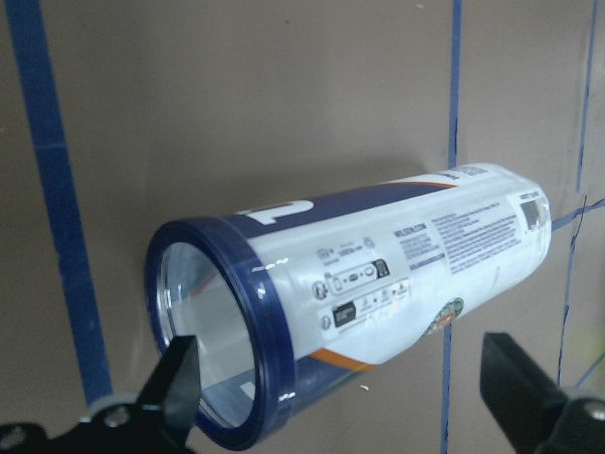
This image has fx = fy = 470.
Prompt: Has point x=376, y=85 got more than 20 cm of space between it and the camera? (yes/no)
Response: yes

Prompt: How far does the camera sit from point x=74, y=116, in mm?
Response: Its depth is about 156 mm.

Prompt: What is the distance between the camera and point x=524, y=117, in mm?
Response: It's 374 mm away.

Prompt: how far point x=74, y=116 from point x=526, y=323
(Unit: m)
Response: They're about 0.429 m apart.

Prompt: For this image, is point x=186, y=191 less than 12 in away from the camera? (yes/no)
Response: yes

